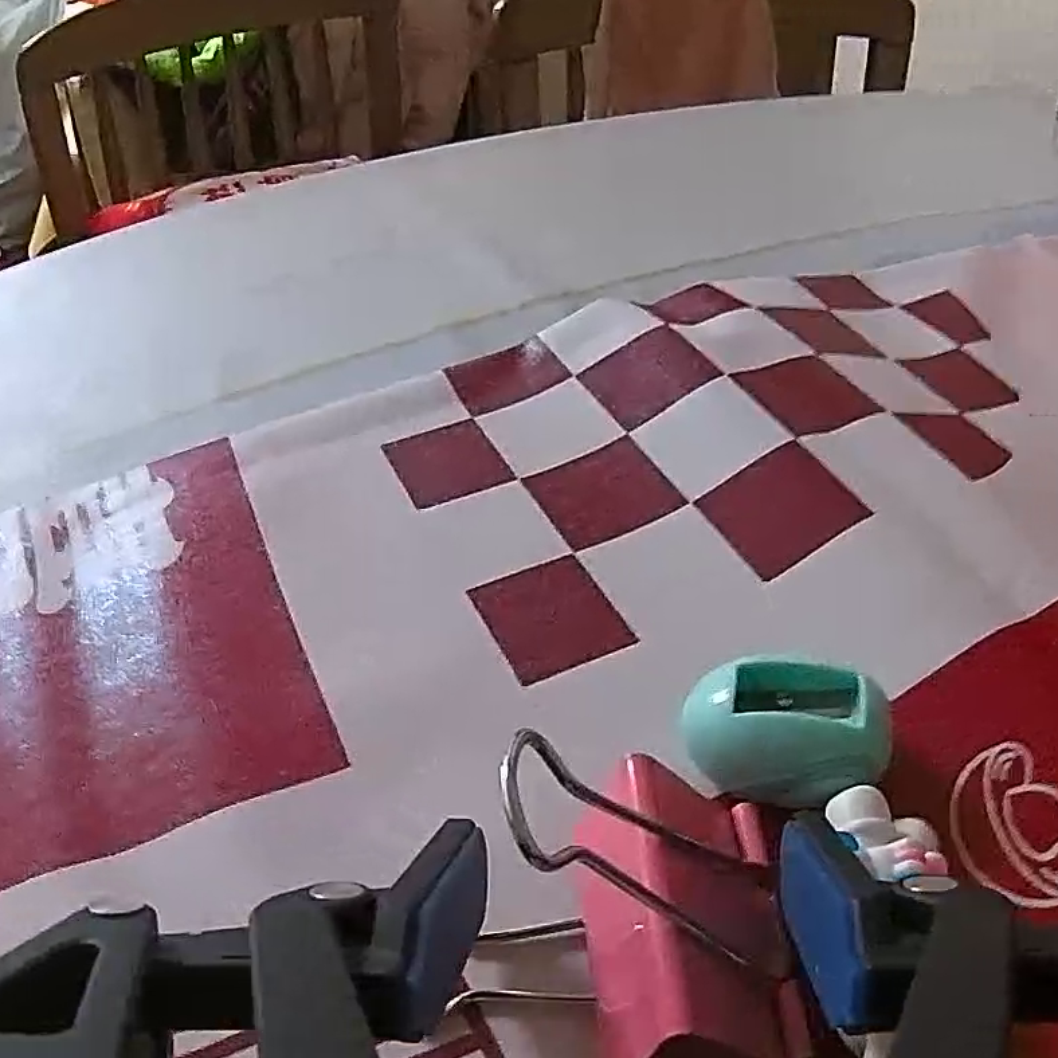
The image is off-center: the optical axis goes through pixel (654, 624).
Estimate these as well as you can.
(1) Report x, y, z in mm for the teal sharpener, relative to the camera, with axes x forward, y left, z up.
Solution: (173, -28, -23)
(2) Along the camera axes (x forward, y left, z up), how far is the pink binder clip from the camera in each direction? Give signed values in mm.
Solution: (141, -8, -51)
